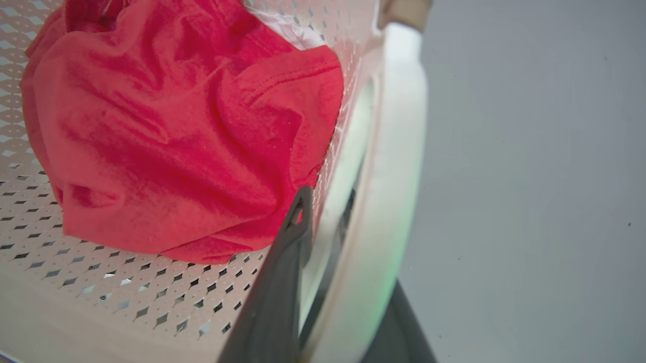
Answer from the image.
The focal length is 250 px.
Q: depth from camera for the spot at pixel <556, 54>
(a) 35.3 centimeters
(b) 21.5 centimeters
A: a
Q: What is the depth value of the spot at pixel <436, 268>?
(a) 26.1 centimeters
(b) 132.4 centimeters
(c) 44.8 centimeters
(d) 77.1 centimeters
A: a
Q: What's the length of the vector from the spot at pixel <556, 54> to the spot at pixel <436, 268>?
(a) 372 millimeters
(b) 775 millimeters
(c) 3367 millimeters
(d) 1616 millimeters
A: a
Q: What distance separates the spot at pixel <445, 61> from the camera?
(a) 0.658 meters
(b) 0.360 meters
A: b
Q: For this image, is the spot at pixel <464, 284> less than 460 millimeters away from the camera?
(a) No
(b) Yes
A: b
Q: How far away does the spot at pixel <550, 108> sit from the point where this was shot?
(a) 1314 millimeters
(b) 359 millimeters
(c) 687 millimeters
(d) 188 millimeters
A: b
